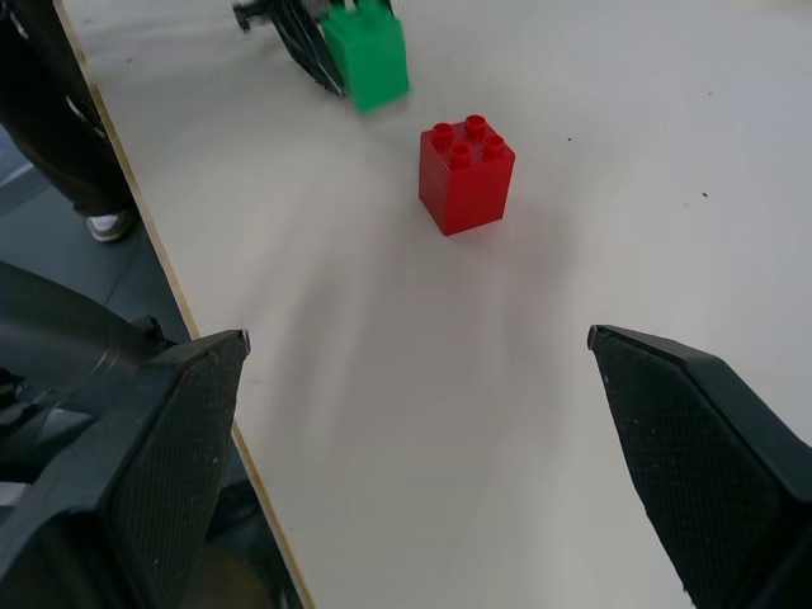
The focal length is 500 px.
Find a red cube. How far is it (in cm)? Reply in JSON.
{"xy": [468, 173], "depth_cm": 20.4}
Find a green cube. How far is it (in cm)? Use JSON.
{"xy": [369, 57], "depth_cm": 26.1}
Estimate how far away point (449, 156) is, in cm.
20.3
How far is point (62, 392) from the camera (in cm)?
43.9
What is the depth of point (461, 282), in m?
0.213
